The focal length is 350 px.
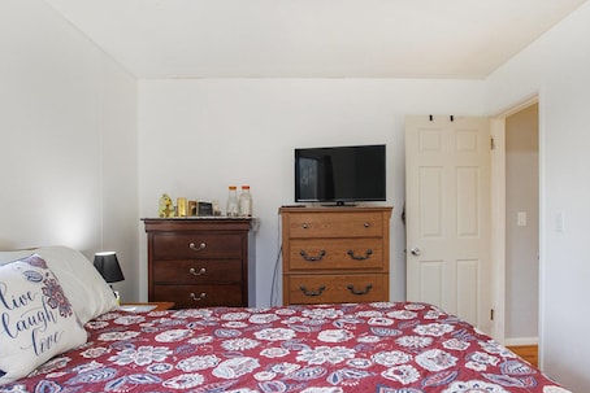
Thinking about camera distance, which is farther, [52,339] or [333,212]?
[333,212]

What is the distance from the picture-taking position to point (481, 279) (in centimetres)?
279

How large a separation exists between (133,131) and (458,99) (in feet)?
9.36

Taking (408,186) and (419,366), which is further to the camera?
(408,186)

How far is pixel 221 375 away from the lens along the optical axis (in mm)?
983

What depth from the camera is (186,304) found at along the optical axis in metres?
2.52

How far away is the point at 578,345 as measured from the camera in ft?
5.97

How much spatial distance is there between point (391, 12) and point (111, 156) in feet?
7.30

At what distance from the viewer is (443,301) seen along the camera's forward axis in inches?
109

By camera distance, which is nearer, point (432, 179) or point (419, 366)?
point (419, 366)

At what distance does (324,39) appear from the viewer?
247cm

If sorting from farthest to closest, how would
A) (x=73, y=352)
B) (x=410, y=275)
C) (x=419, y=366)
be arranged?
(x=410, y=275) > (x=73, y=352) > (x=419, y=366)

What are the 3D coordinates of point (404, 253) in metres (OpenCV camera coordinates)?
(0.98, 0.51, 2.98)

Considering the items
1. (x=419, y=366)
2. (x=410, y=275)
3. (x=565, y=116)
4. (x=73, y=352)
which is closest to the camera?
(x=419, y=366)

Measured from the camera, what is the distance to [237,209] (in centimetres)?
298

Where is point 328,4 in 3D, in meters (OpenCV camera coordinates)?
(0.20, -1.08, 2.07)

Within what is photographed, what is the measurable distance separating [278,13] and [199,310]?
1765 millimetres

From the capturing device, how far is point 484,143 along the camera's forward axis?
287 centimetres

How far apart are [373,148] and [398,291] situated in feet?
4.15

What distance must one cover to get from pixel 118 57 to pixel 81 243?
4.76ft

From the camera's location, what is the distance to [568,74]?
79.4 inches

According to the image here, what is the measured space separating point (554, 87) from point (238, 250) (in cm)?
235

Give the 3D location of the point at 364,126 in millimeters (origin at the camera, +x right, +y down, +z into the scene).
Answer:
(635, -613, 3122)
